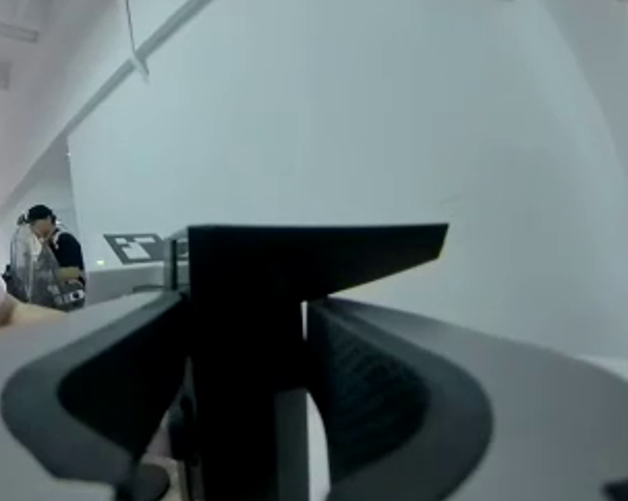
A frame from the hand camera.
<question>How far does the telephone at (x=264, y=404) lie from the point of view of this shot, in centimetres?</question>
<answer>11.5</answer>
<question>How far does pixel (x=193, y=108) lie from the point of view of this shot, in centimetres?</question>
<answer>109.0</answer>
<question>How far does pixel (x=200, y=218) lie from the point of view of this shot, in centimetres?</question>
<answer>118.8</answer>
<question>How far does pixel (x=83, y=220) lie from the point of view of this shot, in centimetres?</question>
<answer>163.8</answer>
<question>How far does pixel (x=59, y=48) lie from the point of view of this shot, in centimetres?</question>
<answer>147.9</answer>
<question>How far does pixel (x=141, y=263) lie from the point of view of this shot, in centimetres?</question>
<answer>20.1</answer>
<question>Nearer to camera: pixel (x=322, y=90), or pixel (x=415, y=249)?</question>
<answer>pixel (x=415, y=249)</answer>
